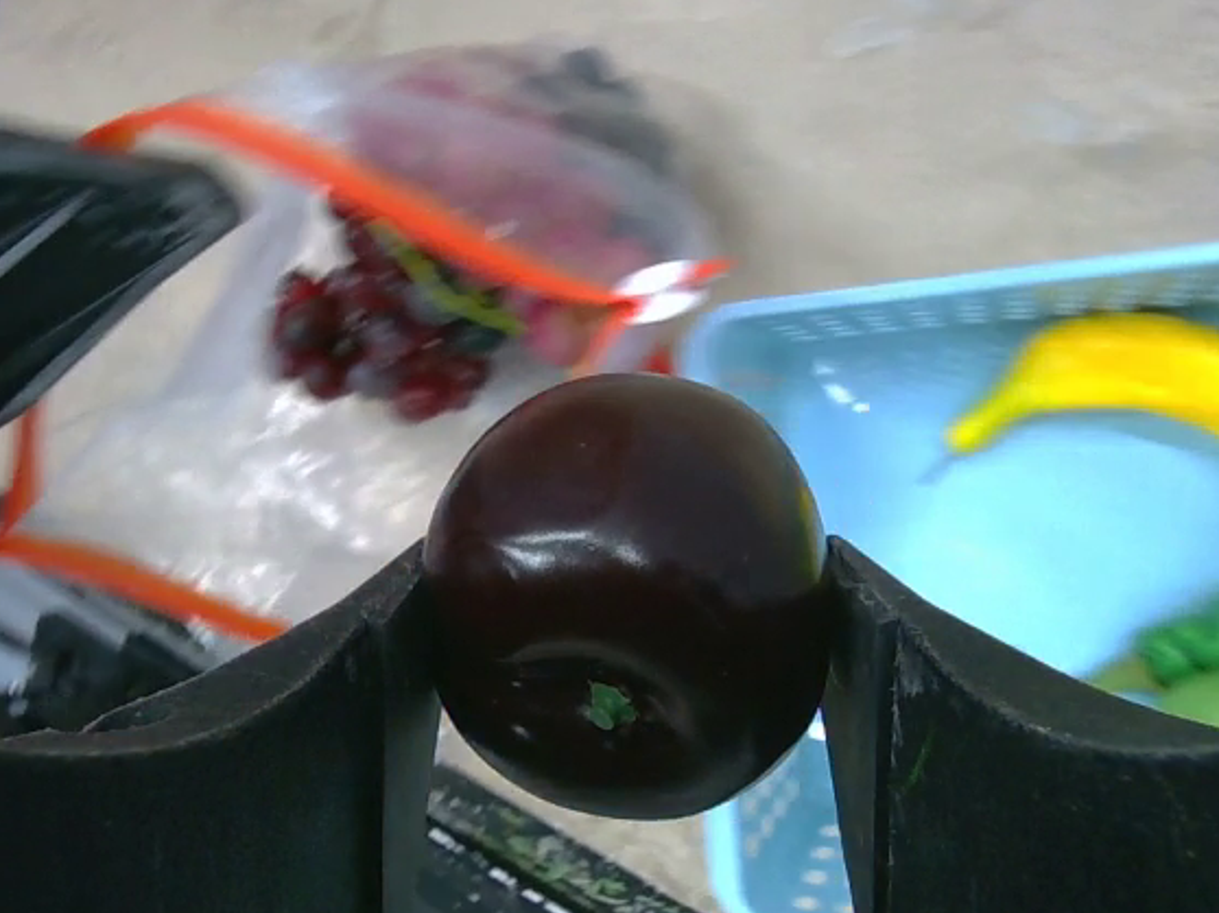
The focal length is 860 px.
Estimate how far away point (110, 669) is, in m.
0.513
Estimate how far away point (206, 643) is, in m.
0.504
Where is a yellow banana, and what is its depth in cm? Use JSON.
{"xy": [1172, 365], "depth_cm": 26.3}
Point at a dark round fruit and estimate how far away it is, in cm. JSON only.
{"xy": [628, 584], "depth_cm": 10.9}
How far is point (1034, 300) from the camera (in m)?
0.261
